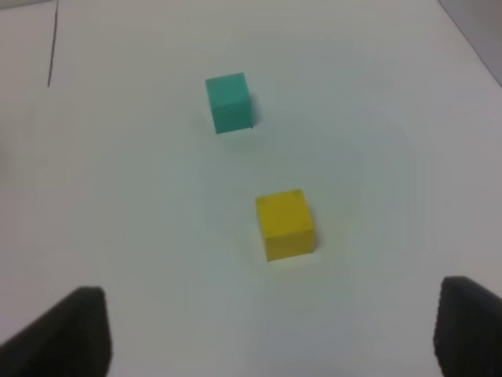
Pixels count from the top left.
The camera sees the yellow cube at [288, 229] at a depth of 36.8 centimeters.
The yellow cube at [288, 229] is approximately 4.0 centimeters in width.
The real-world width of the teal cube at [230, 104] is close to 3.9 centimeters.
